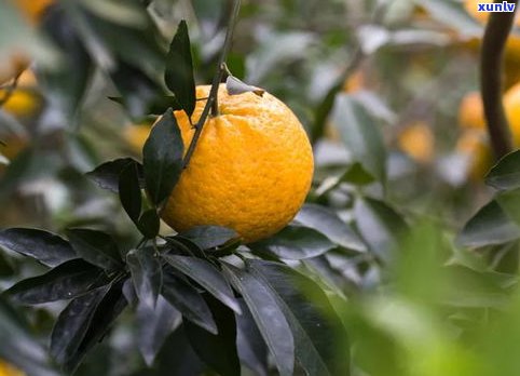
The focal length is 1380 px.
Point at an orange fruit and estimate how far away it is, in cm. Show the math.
Location: (242, 166)
Endpoints: (183, 230), (283, 103)
Size in pixels = √((283 − 183)² + (230 − 103)²) = 162 px
True size ≈ 7.7 cm
Distance = focal length × true size / size in pixels = 1380 × 7.7 / 162 = 65.6 cm
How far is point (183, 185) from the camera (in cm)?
66.4
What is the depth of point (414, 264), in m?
0.429
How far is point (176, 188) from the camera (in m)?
0.668
